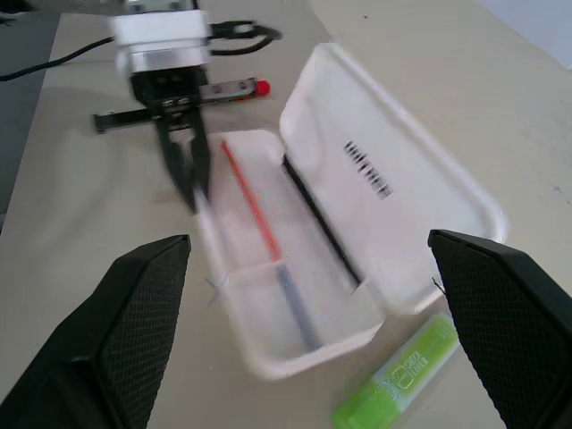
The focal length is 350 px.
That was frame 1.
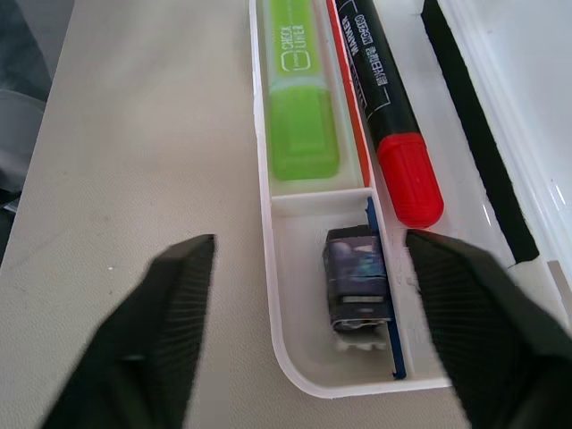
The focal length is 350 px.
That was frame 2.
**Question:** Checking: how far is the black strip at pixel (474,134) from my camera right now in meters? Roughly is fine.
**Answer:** 0.14

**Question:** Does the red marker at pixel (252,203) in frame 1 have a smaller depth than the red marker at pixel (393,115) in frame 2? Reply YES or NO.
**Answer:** NO

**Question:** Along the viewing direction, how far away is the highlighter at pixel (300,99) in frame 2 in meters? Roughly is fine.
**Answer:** 0.14

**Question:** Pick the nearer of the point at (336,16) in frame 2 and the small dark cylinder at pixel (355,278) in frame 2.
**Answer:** small dark cylinder at pixel (355,278) in frame 2

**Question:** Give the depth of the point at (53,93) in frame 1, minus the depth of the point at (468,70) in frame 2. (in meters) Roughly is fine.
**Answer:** 0.20

